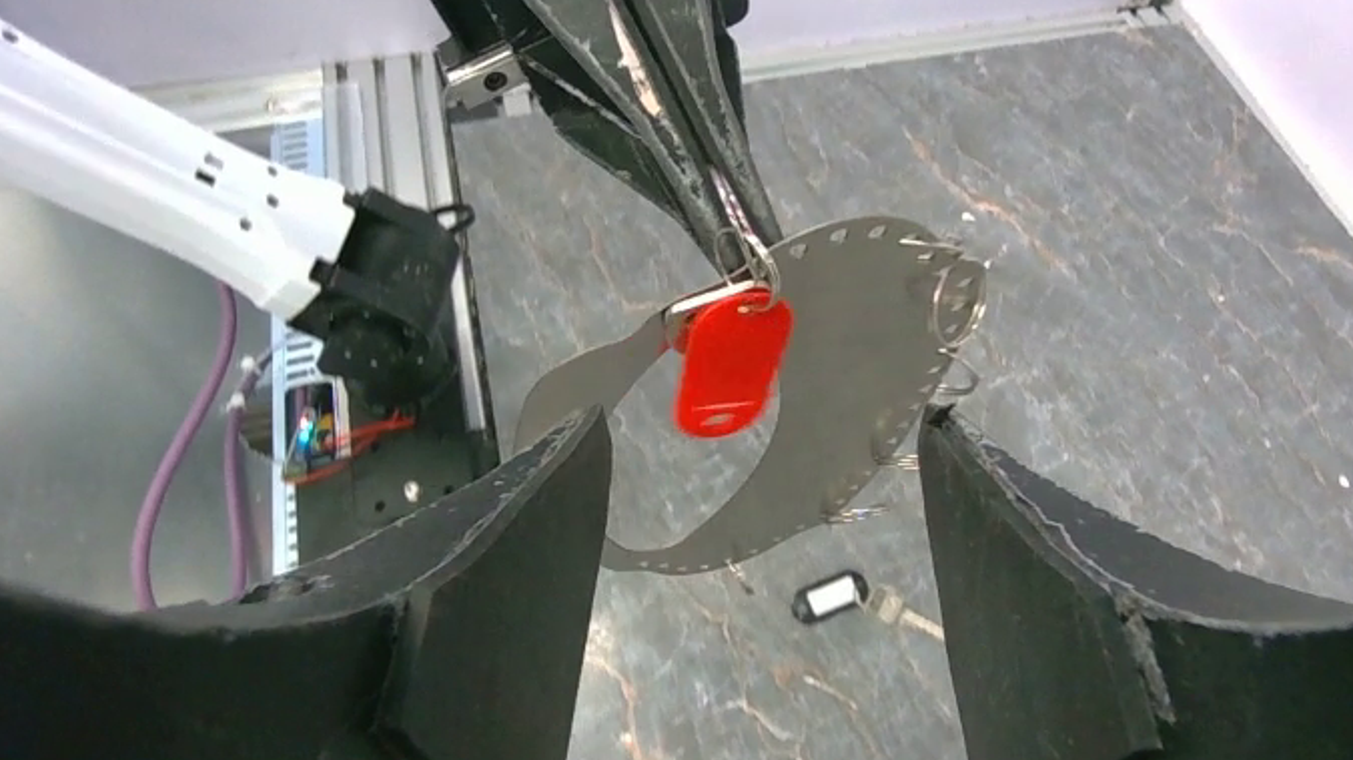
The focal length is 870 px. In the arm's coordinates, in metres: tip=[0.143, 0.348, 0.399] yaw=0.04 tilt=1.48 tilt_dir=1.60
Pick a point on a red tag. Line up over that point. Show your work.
Red tag: pixel (732, 339)
Spot straight below the gripper: (704, 756)
Offset right in the image ≈ -0.005 m (measured in the arm's xy plane; from this camera angle, the point appears right of the landing spot)
Offset up in the image ≈ 0.028 m
Image right, in the arm's axes = (cos(yaw), sin(yaw)) = (cos(0.04), sin(0.04)) = (0.999, 0.040)
Image up, in the arm's axes = (-sin(yaw), cos(yaw)) = (-0.040, 0.999)
Move = offset right × image right + offset up × image up = -0.005 × (0.999, 0.040) + 0.028 × (-0.040, 0.999) = (-0.006, 0.028) m
Target = tip + move = (0.143, 0.348) + (-0.006, 0.028) = (0.137, 0.376) m
Distance to move = √((-0.006)² + 0.028²) = 0.029 m
Lined up already (within 0.02 m)? 0.029 ≥ 0.02, so no
